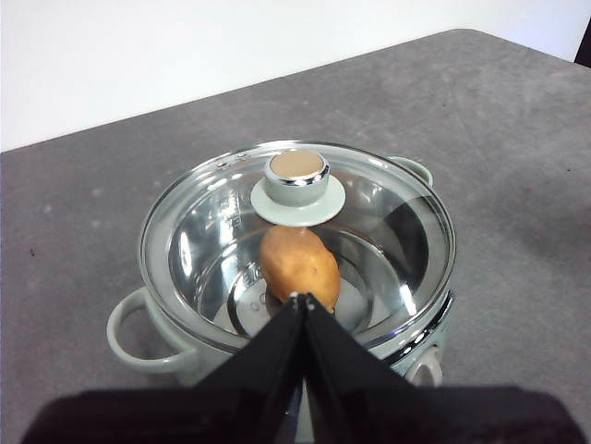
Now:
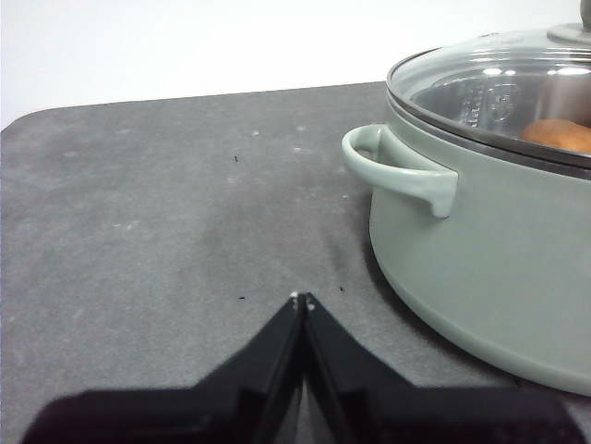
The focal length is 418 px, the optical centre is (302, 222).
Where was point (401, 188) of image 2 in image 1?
[155, 374]
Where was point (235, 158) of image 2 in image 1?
[31, 251]
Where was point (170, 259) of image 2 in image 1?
out of view
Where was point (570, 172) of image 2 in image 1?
hidden
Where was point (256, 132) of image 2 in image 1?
[49, 207]
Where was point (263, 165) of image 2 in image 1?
[62, 255]
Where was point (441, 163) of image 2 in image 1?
[182, 344]
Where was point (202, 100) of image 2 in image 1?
out of view
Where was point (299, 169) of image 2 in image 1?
[101, 253]
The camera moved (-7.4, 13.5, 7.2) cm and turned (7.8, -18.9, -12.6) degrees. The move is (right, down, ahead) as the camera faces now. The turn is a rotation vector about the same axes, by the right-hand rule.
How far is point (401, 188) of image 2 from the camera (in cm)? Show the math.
Same point in image 1: (155, 374)
Lens distortion: small
Without the rotation = (155, 374) rotated by (-7.8, 18.9, 12.6) degrees = (259, 407)
Parallax in y = 407 - 188 = 219 px
Pixels from centre = 407 - 222 = 185 px
Depth = (focal length * move down - pixels from centre * move ahead) / parallax = (418 * 13.5 - 185 * 7.2) / 219 = (5643 - 1332) / 219 = 4311 / 219 = 19.7 cm
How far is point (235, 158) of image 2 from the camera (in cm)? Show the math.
Same point in image 1: (31, 251)
Lens distortion: small
Without the rotation = (31, 251) rotated by (-7.8, 18.9, 12.6) degrees = (189, 262)
Parallax in y = 262 - 158 = 104 px
Pixels from centre = 262 - 222 = 40 px
Depth = (focal length * move down - pixels from centre * move ahead) / parallax = (418 * 13.5 - 40 * 7.2) / 104 = (5643 - 288) / 104 = 5355 / 104 = 51.5 cm
